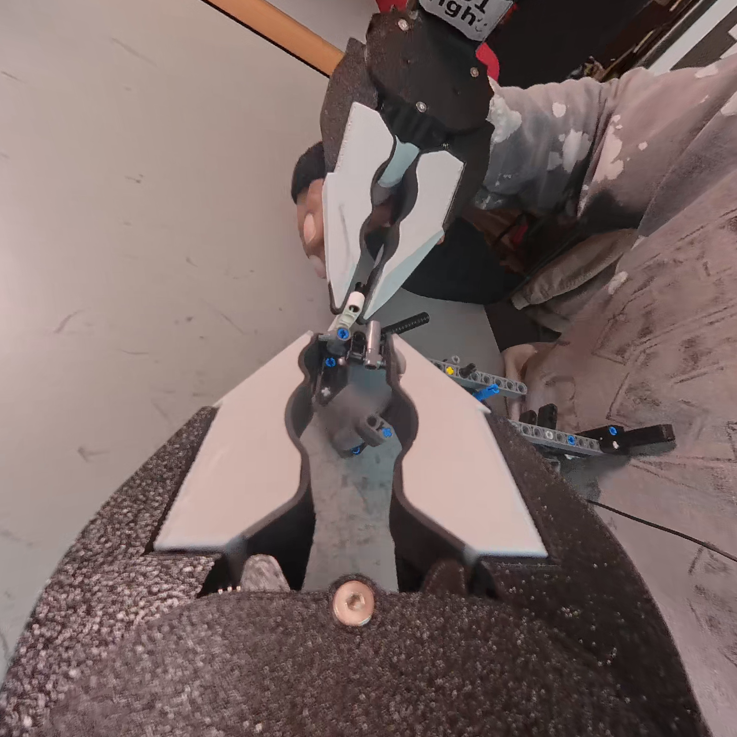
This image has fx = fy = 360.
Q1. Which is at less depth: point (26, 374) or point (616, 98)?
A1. point (26, 374)

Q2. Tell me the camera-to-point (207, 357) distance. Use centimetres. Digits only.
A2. 19

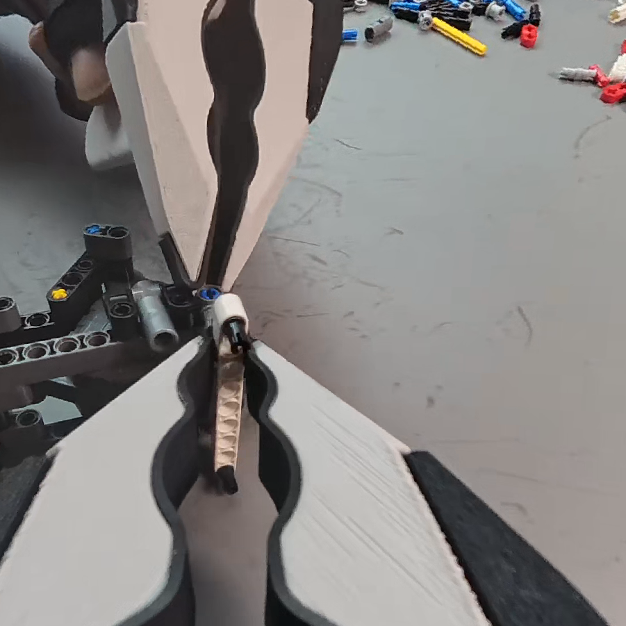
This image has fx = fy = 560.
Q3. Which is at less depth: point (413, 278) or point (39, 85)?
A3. point (413, 278)

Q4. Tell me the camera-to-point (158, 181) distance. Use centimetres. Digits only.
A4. 15

